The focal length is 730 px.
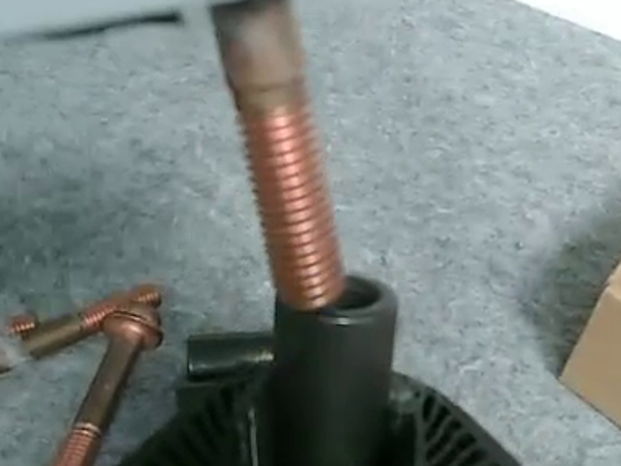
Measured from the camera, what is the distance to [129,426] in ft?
0.775

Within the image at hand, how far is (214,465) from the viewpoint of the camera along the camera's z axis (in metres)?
0.102

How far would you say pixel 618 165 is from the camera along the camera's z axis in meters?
0.354

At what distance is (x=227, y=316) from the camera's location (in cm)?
27.0

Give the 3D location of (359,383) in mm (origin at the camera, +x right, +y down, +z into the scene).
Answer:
(7, 23, 111)

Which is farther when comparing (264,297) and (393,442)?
(264,297)

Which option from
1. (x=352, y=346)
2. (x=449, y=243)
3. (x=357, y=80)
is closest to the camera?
(x=352, y=346)

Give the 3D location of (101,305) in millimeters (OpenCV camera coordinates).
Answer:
(-72, 25, 263)

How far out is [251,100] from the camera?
0.094m

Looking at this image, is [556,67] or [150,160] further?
[556,67]

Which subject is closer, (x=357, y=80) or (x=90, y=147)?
(x=90, y=147)

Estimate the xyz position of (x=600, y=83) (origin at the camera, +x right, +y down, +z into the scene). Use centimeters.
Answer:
(16.4, -8.4, 40.7)

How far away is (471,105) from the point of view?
1.256 feet

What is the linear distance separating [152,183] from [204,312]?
0.247ft

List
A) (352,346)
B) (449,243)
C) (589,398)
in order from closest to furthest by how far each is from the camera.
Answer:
(352,346) < (589,398) < (449,243)

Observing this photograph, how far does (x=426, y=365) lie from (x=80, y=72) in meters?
0.232

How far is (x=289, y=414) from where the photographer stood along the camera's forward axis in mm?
116

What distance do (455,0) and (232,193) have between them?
234mm

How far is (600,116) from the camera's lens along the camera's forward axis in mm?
384

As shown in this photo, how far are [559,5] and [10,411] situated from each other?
38.4 cm

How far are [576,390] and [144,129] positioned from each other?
0.720 feet

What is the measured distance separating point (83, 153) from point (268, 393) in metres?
0.238

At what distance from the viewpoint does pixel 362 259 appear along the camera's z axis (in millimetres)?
294
